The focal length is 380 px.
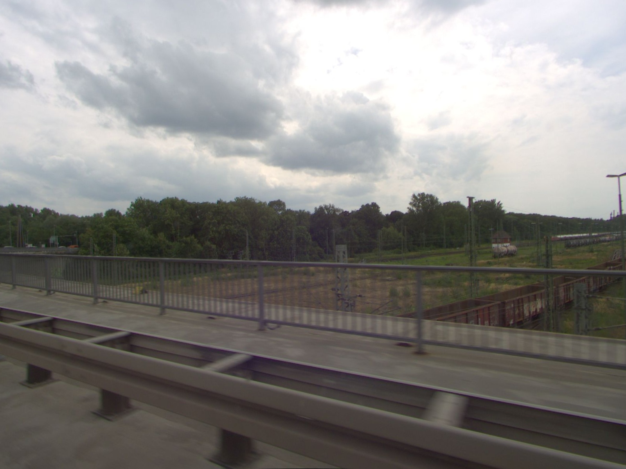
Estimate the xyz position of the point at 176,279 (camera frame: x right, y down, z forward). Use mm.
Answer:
(-2444, 778, 6818)

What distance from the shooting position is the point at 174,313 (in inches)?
272

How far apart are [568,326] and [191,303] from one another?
125 ft

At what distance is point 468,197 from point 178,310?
5237 cm

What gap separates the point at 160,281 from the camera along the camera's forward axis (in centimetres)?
704

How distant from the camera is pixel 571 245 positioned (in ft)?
150

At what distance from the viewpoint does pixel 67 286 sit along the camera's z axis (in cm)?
919

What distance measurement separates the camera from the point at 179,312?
690 cm

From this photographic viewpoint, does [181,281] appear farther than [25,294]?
No

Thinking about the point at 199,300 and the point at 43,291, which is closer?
the point at 199,300

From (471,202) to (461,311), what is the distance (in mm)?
22384

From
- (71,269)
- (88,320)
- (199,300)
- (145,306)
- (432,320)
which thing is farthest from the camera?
(432,320)

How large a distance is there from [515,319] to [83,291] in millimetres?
38196

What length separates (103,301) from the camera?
8237 mm

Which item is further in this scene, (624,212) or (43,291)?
(624,212)

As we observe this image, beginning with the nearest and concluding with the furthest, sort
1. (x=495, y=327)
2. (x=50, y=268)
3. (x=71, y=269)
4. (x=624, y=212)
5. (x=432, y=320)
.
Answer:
1. (x=71, y=269)
2. (x=50, y=268)
3. (x=624, y=212)
4. (x=432, y=320)
5. (x=495, y=327)

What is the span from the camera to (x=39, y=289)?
404 inches

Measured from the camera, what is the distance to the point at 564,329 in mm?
34586

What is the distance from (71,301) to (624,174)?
27.0m

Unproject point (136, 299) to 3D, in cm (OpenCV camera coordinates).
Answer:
(-394, 140, 847)

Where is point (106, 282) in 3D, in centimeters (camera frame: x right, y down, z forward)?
(-443, 99, 813)

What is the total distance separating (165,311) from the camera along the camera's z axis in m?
6.92

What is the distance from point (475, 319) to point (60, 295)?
31033 mm
